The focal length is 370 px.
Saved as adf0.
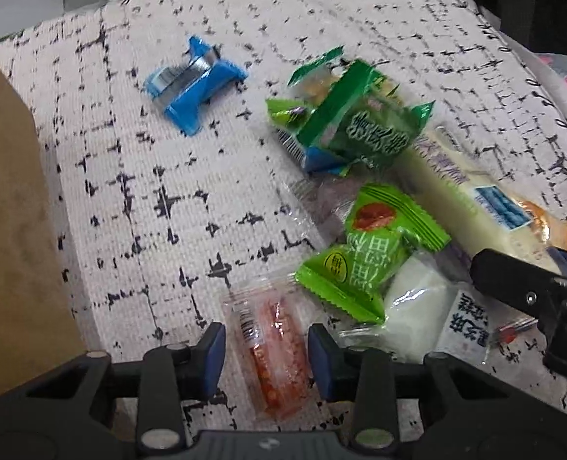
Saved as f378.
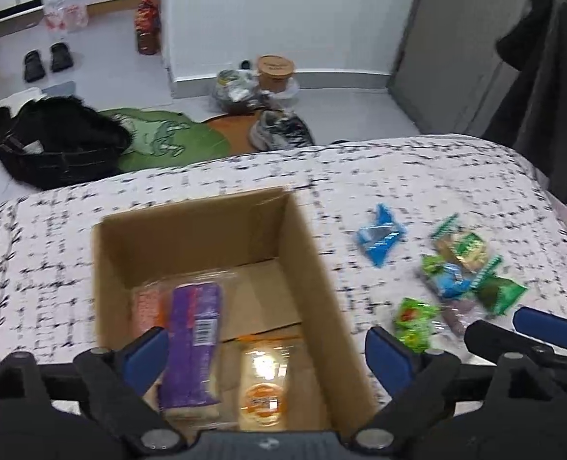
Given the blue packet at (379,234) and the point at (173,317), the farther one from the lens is the blue packet at (379,234).
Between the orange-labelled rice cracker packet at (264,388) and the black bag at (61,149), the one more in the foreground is the orange-labelled rice cracker packet.
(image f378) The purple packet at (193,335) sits 265 millimeters from the camera.
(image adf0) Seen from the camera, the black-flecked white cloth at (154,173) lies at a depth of 190 millimeters.
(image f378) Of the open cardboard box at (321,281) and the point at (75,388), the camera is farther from the open cardboard box at (321,281).
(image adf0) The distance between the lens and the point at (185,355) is 98 millimeters.
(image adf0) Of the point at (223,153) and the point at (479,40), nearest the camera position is the point at (223,153).
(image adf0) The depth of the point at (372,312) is 146 millimeters.
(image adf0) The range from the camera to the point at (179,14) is 247 millimeters.
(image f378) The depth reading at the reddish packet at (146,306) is 283 millimeters.
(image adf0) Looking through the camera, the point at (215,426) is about 144 millimeters away.
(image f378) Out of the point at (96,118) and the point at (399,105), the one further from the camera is the point at (399,105).
